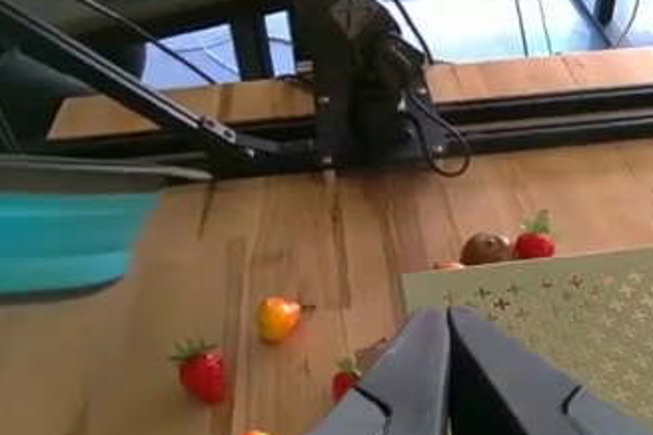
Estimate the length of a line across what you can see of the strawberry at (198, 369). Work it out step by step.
Actual span ≈ 3.7 cm
Endpoints: (198, 344), (198, 398)
Span in the image = 398 - 344 = 54 px
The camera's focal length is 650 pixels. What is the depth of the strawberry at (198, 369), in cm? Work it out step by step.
Depth = focal length · actual span / span in the image = 650 · 3.7 / 54 = 44.5 cm
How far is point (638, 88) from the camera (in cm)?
71.4
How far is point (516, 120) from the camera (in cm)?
69.5
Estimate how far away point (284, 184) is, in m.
0.63
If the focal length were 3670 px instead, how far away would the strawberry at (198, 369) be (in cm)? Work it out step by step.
Depth = focal length · actual span / span in the image = 3670 · 3.7 / 54 = 251.5 cm
